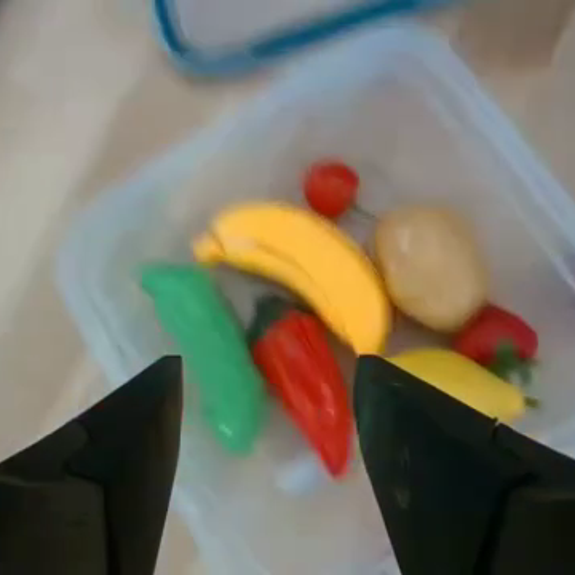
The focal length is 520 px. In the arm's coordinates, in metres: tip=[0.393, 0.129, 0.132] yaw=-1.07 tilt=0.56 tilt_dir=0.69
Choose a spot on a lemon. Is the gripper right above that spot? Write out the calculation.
Lemon: pixel (457, 380)
Going straight down, the gripper lands at: (279, 390)
Gap right in the image ≈ 0.068 m
Gap up in the image ≈ 0.003 m
Image right, in the arm's axes = (cos(yaw), sin(yaw)) = (cos(-1.07), sin(-1.07)) = (0.480, -0.877)
Image up, in the arm's axes = (-sin(yaw), cos(yaw)) = (0.877, 0.480)
Move = gap right × image right + gap up × image up = 0.068 × (0.480, -0.877) + 0.003 × (0.877, 0.480) = (0.035, -0.058) m
Target = tip + move = (0.393, 0.129) + (0.035, -0.058) = (0.428, 0.071) m
Distance to move = √(0.035² + (-0.058)²) = 0.068 m
Lined up (within 0.02 m)? 0.068 ≥ 0.02, so no
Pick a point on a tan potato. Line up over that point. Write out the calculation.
Tan potato: pixel (430, 264)
Going straight down, the gripper lands at: (279, 390)
Gap right in the image ≈ 0.061 m
Gap up in the image ≈ 0.049 m
Image right, in the arm's axes = (cos(yaw), sin(yaw)) = (cos(-1.07), sin(-1.07)) = (0.480, -0.877)
Image up, in the arm's axes = (-sin(yaw), cos(yaw)) = (0.877, 0.480)
Move = gap right × image right + gap up × image up = 0.061 × (0.480, -0.877) + 0.049 × (0.877, 0.480) = (0.072, -0.030) m
Target = tip + move = (0.393, 0.129) + (0.072, -0.030) = (0.465, 0.099) m
Distance to move = √(0.072² + (-0.030)²) = 0.078 m
Lined up to begin with (within 0.02 m)? 0.078 ≥ 0.02, so no
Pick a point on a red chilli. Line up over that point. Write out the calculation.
Red chilli: pixel (305, 384)
Going straight down, the gripper lands at: (279, 390)
Gap right in the image ≈ 0.010 m
Gap up in the image ≈ 0.002 m
Image right, in the arm's axes = (cos(yaw), sin(yaw)) = (cos(-1.07), sin(-1.07)) = (0.480, -0.877)
Image up, in the arm's axes = (-sin(yaw), cos(yaw)) = (0.877, 0.480)
Move = gap right × image right + gap up × image up = 0.010 × (0.480, -0.877) + 0.002 × (0.877, 0.480) = (0.007, -0.008) m
Target = tip + move = (0.393, 0.129) + (0.007, -0.008) = (0.400, 0.121) m
Distance to move = √(0.007² + (-0.008)²) = 0.011 m
Lined up to begin with (within 0.02 m)? 0.011 < 0.02, so yes
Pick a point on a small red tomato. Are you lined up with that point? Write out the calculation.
Small red tomato: pixel (333, 186)
Going straight down, the gripper lands at: (279, 390)
Gap right in the image ≈ 0.025 m
Gap up in the image ≈ 0.090 m
Image right, in the arm's axes = (cos(yaw), sin(yaw)) = (cos(-1.07), sin(-1.07)) = (0.480, -0.877)
Image up, in the arm's axes = (-sin(yaw), cos(yaw)) = (0.877, 0.480)
Move = gap right × image right + gap up × image up = 0.025 × (0.480, -0.877) + 0.090 × (0.877, 0.480) = (0.091, 0.021) m
Target = tip + move = (0.393, 0.129) + (0.091, 0.021) = (0.484, 0.150) m
Distance to move = √(0.091² + 0.021²) = 0.093 m
Lined up (within 0.02 m)? 0.093 ≥ 0.02, so no
